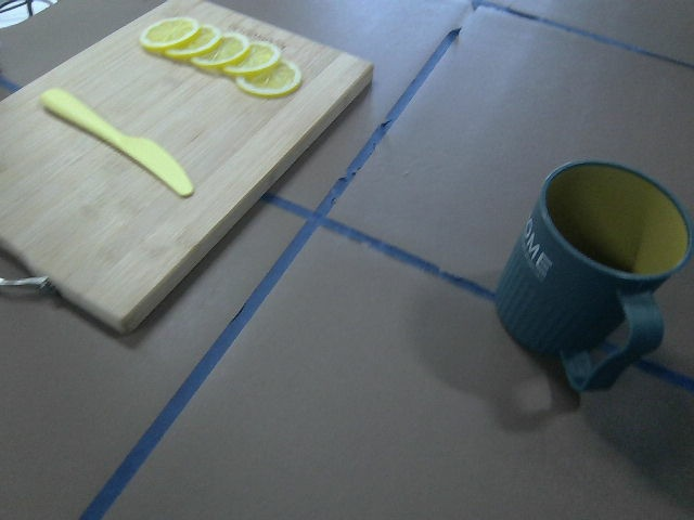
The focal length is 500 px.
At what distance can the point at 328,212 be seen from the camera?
1.278 ft

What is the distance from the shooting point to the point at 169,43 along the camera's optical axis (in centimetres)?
47.2

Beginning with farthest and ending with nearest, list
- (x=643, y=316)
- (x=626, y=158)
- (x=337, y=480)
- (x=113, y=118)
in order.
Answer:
(x=626, y=158) > (x=113, y=118) > (x=337, y=480) > (x=643, y=316)

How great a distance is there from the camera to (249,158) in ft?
1.305

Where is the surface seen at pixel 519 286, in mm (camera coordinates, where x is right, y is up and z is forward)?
(105, -14, 307)

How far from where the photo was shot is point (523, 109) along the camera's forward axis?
0.484 m

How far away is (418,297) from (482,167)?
0.492 feet

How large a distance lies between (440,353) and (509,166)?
197mm

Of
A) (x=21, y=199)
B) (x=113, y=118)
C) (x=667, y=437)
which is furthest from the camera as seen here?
(x=113, y=118)

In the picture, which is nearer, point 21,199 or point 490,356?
point 490,356

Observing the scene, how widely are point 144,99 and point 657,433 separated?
45.4 cm

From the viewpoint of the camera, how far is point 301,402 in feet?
0.976

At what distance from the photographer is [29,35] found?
1.662ft

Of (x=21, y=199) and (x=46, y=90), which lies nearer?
(x=21, y=199)

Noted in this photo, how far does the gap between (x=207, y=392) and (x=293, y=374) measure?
0.051m

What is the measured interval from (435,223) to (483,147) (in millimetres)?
105

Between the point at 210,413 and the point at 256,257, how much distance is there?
0.377 feet

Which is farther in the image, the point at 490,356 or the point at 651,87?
the point at 651,87

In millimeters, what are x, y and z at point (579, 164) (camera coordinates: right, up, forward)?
(135, 58, 294)

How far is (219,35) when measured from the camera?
485mm

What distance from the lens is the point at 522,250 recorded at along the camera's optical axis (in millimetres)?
299

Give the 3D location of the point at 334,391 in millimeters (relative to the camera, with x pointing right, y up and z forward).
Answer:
(-8, -77, 303)

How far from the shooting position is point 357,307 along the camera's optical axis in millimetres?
340
